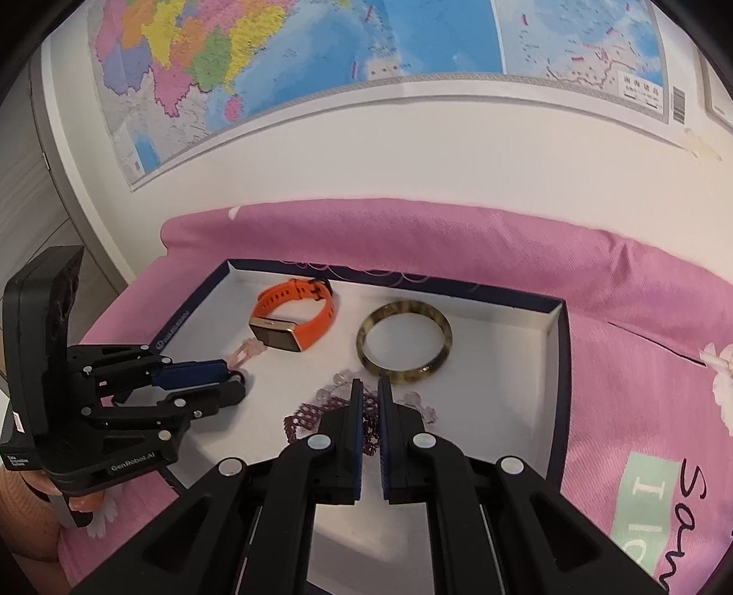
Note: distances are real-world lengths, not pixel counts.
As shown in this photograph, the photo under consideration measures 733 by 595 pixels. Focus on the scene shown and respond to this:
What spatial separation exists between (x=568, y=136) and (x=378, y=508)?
0.266 m

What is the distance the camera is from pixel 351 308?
21.3 cm

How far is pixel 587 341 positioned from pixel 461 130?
0.178 meters

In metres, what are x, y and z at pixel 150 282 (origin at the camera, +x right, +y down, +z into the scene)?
(-0.358, -0.032, 0.370)

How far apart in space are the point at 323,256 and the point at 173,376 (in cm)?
19.8

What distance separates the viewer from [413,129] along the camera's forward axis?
0.662 feet

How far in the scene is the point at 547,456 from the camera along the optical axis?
0.098m

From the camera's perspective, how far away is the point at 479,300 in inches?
6.76

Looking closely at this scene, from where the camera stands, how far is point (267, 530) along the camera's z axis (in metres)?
0.039

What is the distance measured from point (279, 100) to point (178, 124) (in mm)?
215

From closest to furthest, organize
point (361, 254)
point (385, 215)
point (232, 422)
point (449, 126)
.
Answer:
point (232, 422), point (449, 126), point (385, 215), point (361, 254)

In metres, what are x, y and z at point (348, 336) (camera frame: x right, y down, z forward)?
(-0.013, 0.027, 0.197)

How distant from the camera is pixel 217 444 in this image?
0.152 m

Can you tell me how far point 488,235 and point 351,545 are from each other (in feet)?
0.757

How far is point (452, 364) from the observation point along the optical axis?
0.163 m

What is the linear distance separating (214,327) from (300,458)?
214 mm

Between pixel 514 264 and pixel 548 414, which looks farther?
pixel 514 264

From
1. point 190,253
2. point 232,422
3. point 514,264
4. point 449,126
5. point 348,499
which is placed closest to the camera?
point 348,499

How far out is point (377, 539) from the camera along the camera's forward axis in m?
0.100

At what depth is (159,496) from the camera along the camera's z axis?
0.123 metres

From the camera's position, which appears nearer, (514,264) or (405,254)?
(514,264)

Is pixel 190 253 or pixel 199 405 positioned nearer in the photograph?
pixel 199 405

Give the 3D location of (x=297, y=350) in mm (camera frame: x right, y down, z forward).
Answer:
(-49, 37, 193)
